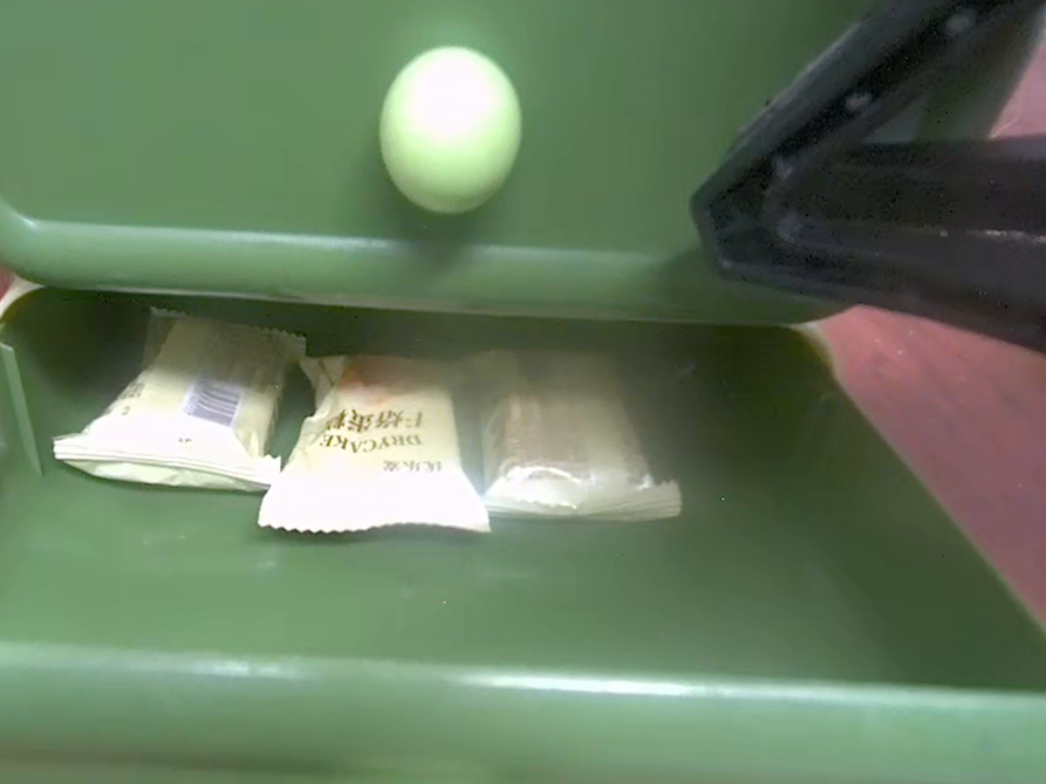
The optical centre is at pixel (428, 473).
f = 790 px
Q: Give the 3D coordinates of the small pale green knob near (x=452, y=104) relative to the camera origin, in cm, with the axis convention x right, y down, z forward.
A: (0.5, -5.6, 12.2)
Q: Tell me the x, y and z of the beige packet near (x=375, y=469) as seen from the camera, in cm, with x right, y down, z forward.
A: (-1.1, -0.5, 19.2)
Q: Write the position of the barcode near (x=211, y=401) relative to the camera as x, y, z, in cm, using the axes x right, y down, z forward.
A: (-5.2, -2.1, 19.8)
